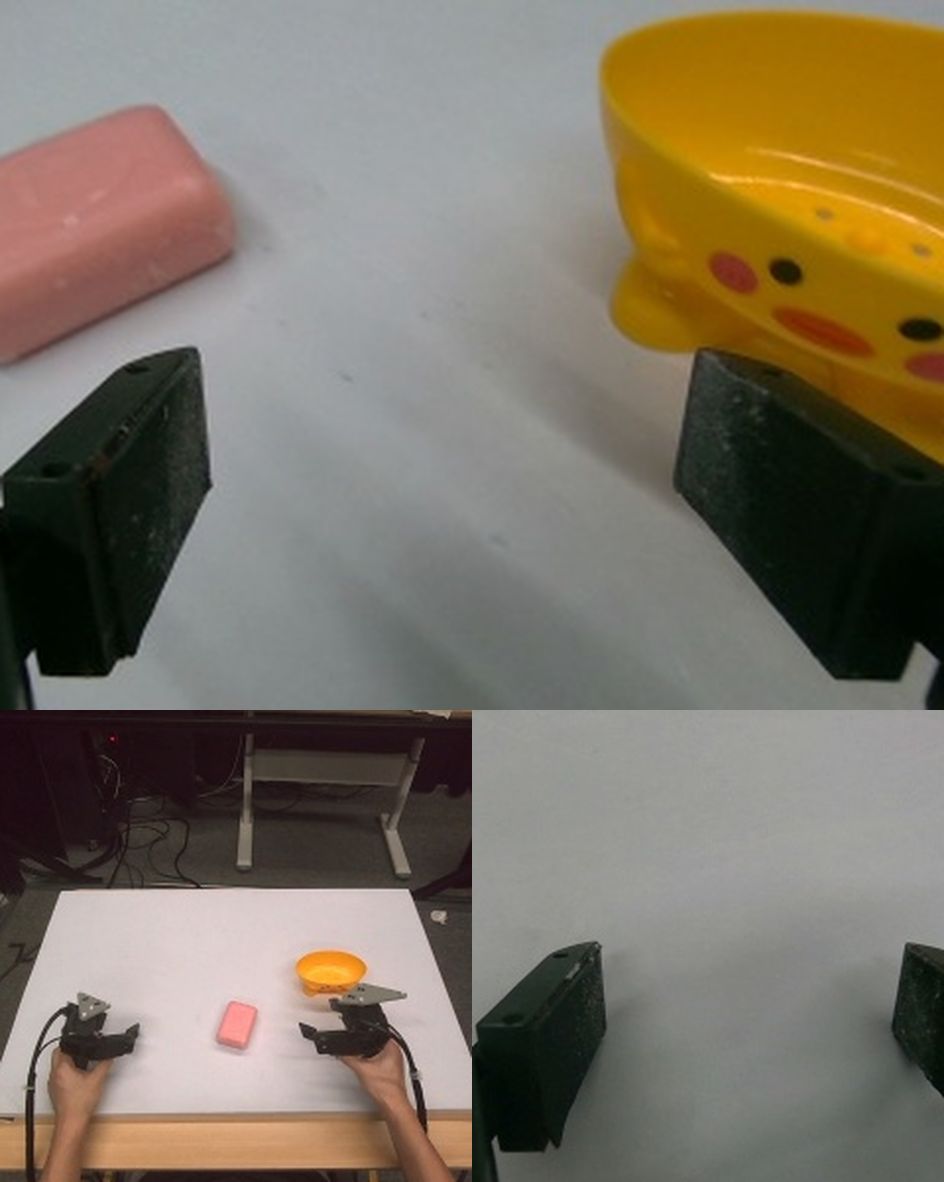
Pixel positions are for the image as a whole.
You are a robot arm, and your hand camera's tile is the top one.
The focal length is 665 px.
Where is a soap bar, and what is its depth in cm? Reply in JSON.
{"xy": [71, 229], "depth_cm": 16.4}
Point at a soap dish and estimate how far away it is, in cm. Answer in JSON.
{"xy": [830, 199], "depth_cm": 15.5}
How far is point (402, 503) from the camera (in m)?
0.14
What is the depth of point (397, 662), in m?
0.13
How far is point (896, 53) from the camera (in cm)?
13.8
